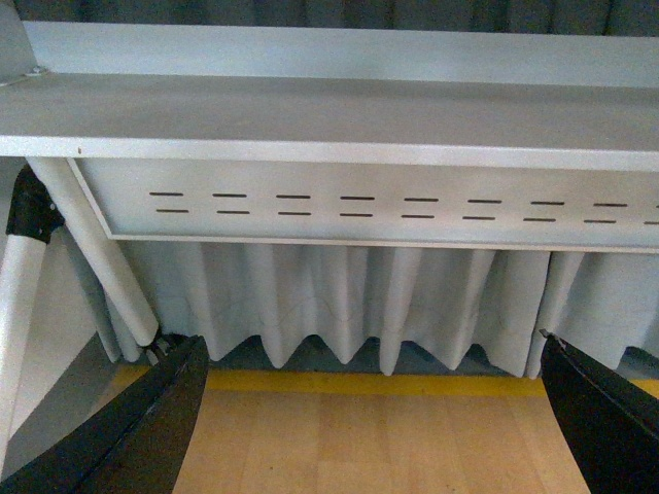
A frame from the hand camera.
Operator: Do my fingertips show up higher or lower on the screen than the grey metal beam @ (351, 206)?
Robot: lower
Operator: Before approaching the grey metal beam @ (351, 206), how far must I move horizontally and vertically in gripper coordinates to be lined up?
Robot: right 0.021 metres, down 0.147 metres
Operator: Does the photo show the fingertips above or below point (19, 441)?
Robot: above
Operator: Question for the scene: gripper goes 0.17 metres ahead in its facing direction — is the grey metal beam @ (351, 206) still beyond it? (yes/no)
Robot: yes
